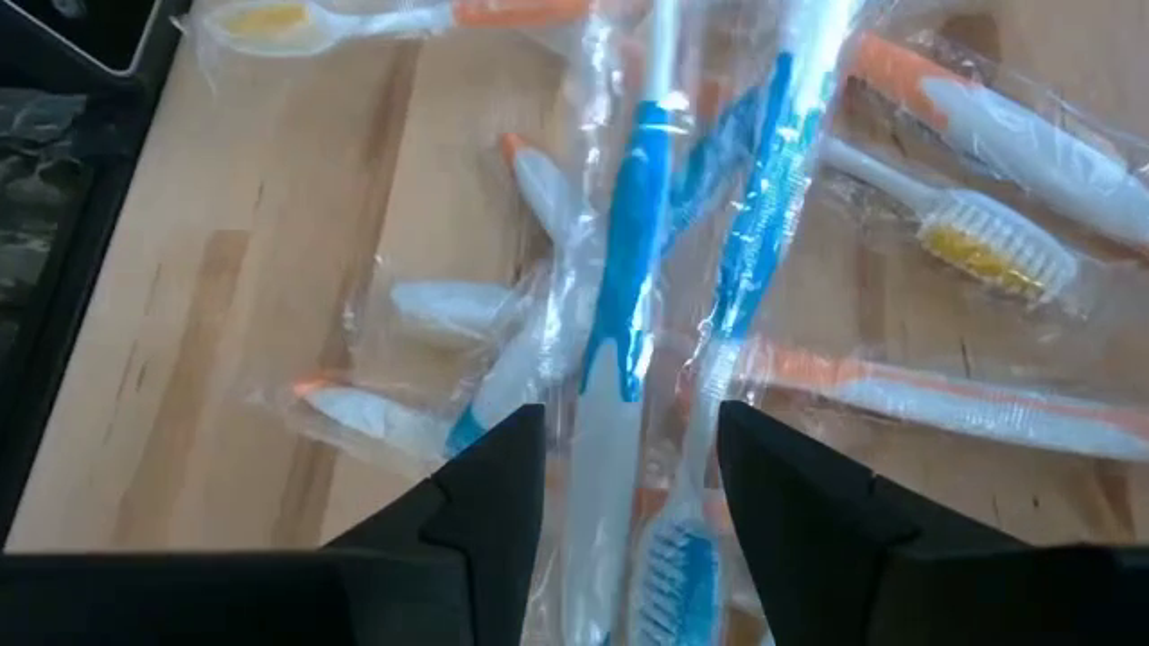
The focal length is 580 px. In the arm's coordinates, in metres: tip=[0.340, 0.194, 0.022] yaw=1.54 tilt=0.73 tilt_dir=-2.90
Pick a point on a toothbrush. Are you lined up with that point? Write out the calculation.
Toothbrush: at (1087, 185)
Spot straight below the gripper: (642, 424)
Error right in the image ~ 0.096 m
Error up in the image ~ 0.052 m
Image right, in the arm's axes = (cos(yaw), sin(yaw)) = (cos(1.54), sin(1.54)) = (0.031, 1.000)
Image up, in the arm's axes = (-sin(yaw), cos(yaw)) = (-1.000, 0.031)
Move = error right * image right + error up * image up = 0.096 * (0.031, 1.000) + 0.052 * (-1.000, 0.031) = (-0.049, 0.098) m
New position = tip + move = (0.340, 0.194) + (-0.049, 0.098) = (0.291, 0.292) m
Distance to move = sqrt((-0.049)**2 + 0.098**2) = 0.110 m
Lined up (within 0.02 m)? 0.110 >= 0.02, so no
